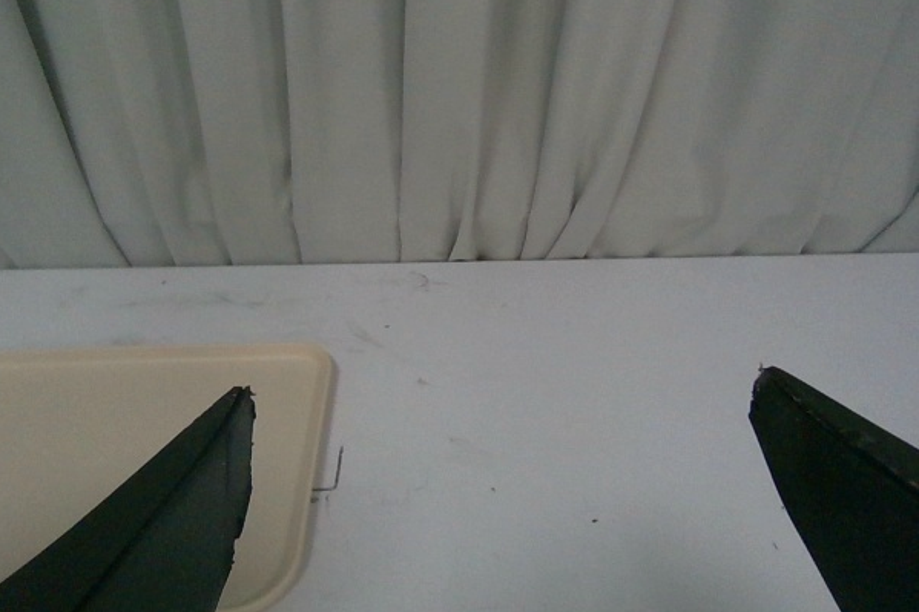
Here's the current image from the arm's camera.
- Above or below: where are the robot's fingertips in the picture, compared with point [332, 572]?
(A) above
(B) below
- (A)
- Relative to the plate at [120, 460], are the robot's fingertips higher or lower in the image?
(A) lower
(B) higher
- (B)
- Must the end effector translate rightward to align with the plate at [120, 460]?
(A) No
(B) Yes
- (A)
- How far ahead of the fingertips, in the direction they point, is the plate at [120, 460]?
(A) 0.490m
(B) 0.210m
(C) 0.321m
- (B)
